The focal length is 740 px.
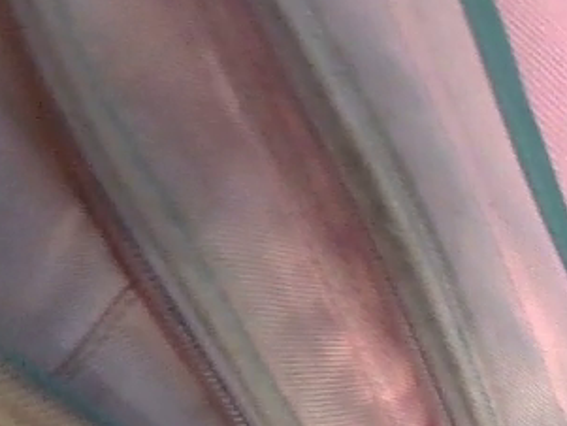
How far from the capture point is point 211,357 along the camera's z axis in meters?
0.117

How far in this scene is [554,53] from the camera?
0.591ft

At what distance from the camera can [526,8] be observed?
0.175 m

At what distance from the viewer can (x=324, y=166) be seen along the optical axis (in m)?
0.125

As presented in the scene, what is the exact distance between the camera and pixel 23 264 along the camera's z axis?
104 millimetres

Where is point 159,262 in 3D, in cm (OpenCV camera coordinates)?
(-1.9, 0.7, 11.2)

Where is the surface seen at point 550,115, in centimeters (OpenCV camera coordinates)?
(6.6, -2.4, 17.6)

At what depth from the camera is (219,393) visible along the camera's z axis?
0.119 meters

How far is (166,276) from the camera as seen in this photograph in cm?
11.3

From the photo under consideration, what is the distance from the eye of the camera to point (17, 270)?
0.104 m

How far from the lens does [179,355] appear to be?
117 millimetres

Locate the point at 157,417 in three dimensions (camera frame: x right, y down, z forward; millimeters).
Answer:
(-19, 31, 114)
